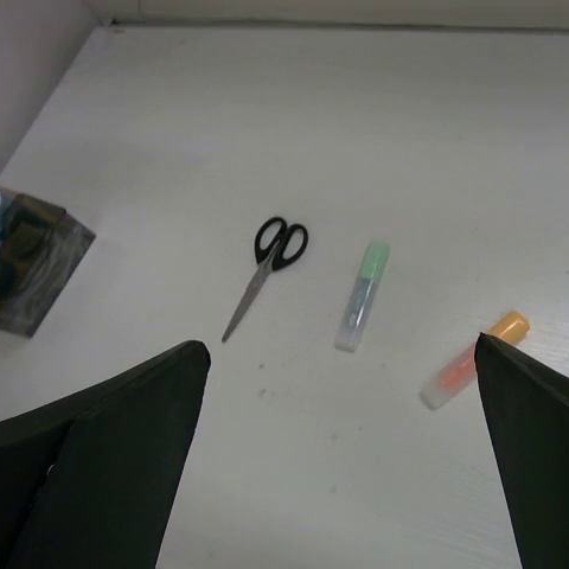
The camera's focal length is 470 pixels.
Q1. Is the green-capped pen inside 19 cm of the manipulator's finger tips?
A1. No

